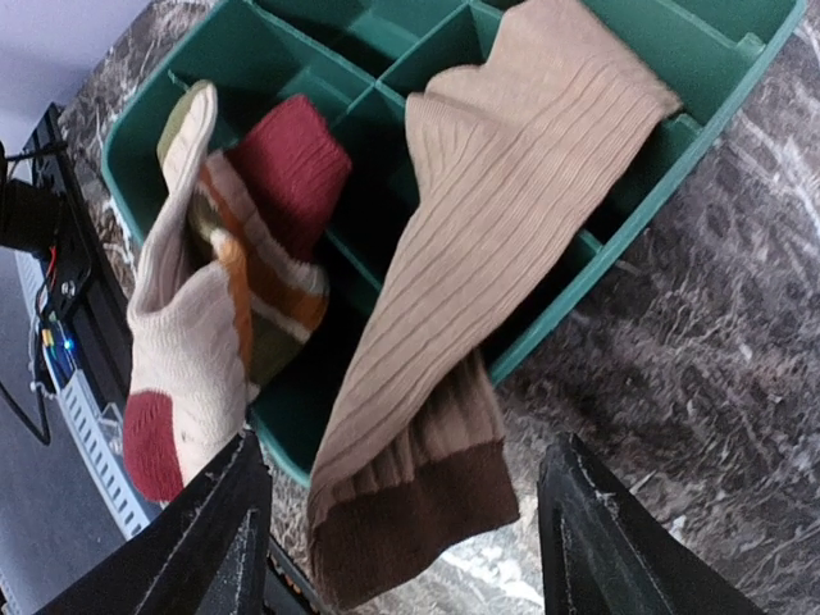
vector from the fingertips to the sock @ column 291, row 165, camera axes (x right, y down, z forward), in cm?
(-3.9, -8.1, 6.9)

